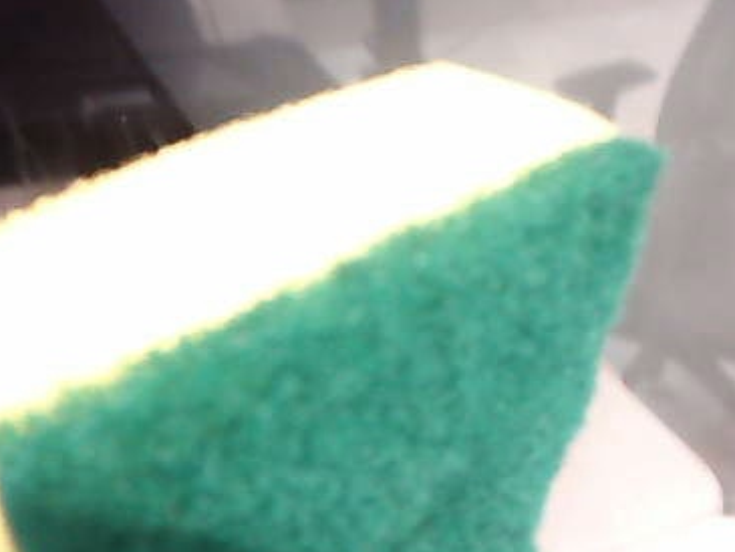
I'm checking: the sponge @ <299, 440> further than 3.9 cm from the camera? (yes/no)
yes
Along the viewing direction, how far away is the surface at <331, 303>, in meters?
0.076
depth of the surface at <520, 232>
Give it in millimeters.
83
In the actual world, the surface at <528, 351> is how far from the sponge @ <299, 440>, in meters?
0.025
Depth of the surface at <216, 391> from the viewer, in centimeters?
7.1
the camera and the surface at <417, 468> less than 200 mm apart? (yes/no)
yes
